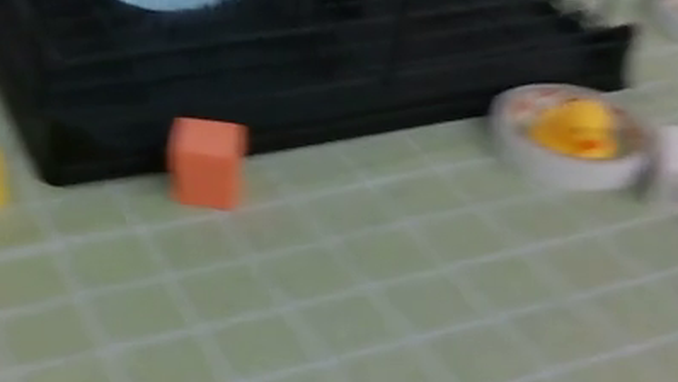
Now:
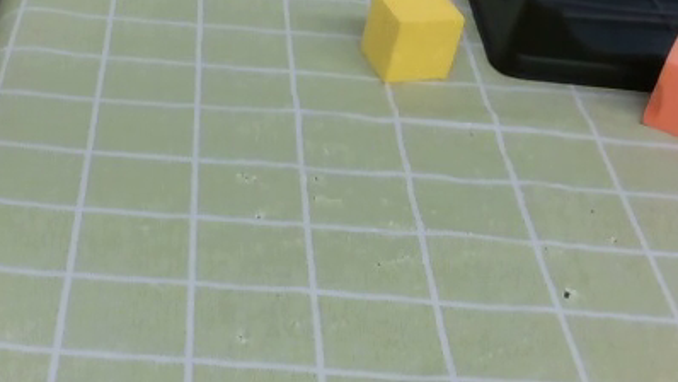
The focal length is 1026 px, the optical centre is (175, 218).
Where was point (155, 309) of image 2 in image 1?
out of view
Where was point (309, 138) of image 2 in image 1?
out of view
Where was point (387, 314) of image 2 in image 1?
out of view
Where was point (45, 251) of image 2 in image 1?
out of view
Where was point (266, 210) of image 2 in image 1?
out of view
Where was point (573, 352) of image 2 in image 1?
out of view
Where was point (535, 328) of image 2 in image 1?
out of view
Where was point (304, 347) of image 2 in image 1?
out of view
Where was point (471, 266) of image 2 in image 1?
out of view
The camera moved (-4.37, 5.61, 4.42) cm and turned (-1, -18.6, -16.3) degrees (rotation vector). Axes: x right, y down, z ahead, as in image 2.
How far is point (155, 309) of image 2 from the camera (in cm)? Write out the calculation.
Same point in image 1: out of view, so can't triangulate
Depth ≈ 39.7 cm
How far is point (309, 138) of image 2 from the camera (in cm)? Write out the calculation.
Same point in image 1: out of view, so can't triangulate
Depth ≈ 49.5 cm
